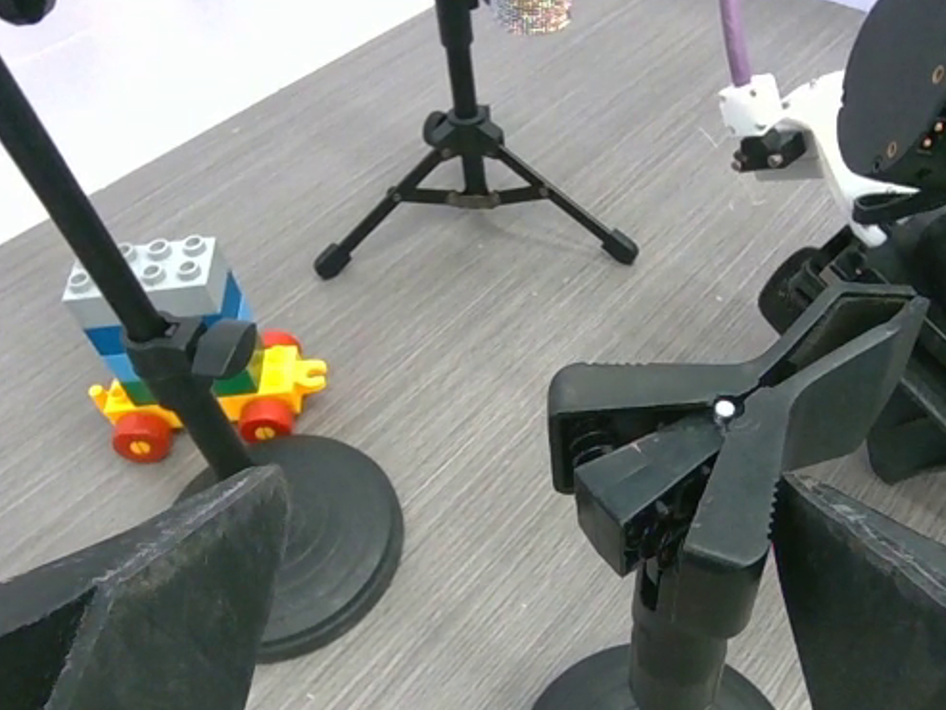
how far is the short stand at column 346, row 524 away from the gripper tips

24.6 cm

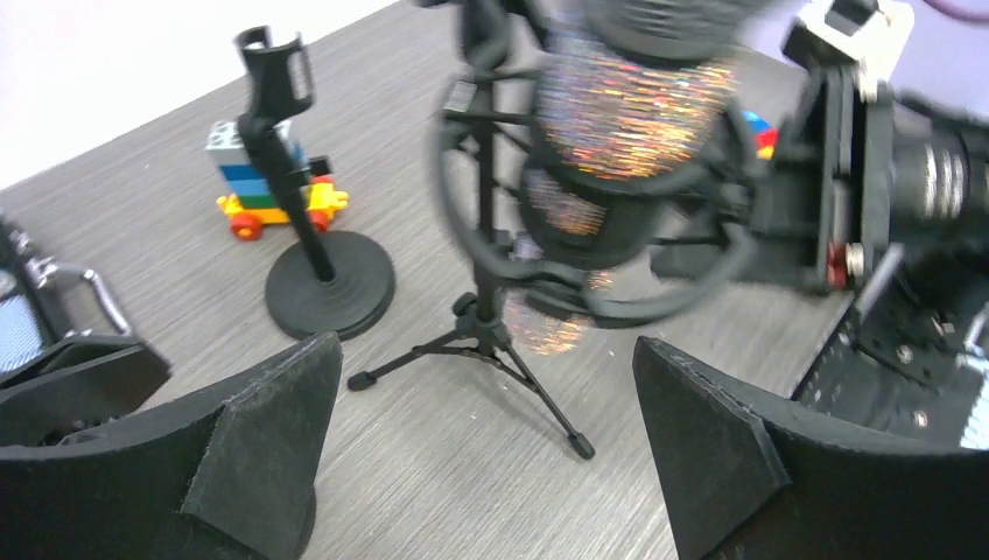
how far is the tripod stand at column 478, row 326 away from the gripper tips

21.3 cm

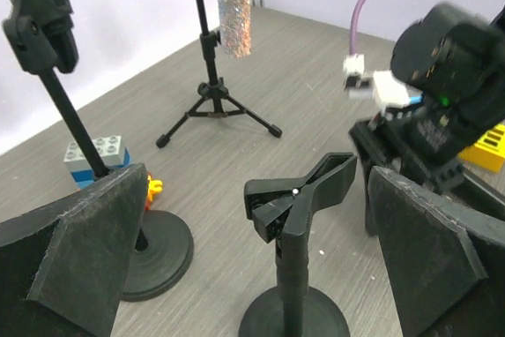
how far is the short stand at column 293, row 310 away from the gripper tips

20.7 cm

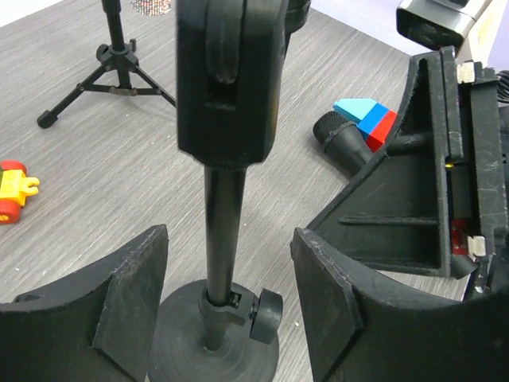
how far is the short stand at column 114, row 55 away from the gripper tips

32.2 cm

